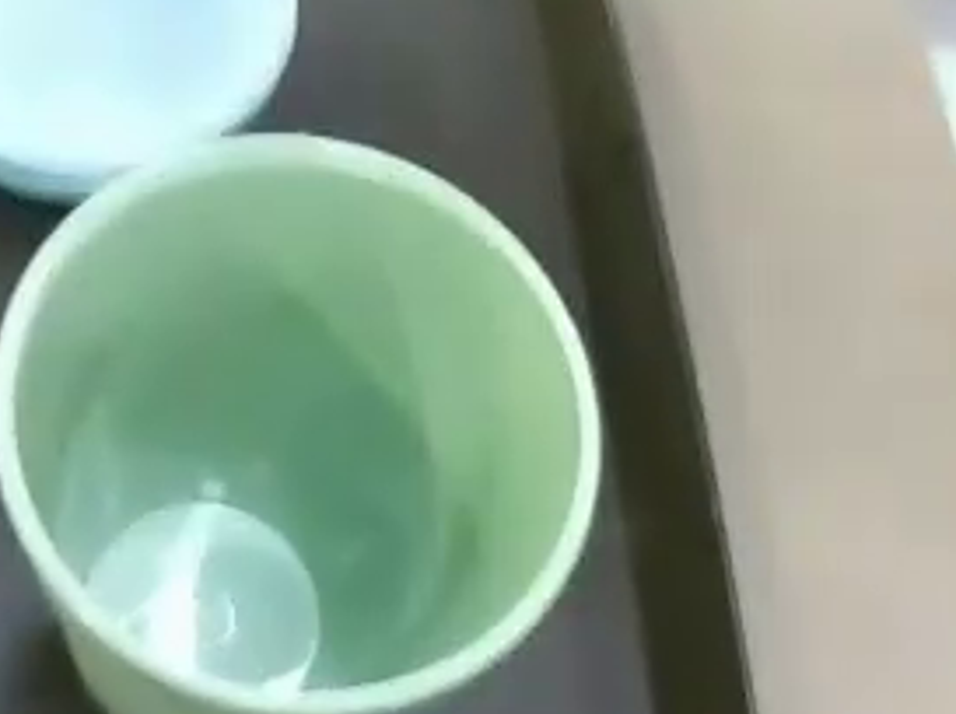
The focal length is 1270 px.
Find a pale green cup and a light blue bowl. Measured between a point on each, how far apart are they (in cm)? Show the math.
Pale green cup: at (295, 442), depth: about 29.6 cm
Light blue bowl: at (85, 5), depth: about 35.3 cm
Offset in the image plane: about 14.6 cm
Depth offset = 35.3 - 29.6 = 5.7 cm
Distance = sqrt(offset in the image plane^2 + depth offset^2) = sqrt(14.6^2 + 5.7^2) = 15.7 cm
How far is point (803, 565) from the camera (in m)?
0.38
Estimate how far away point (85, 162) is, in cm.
30.9
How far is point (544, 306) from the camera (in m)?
0.19
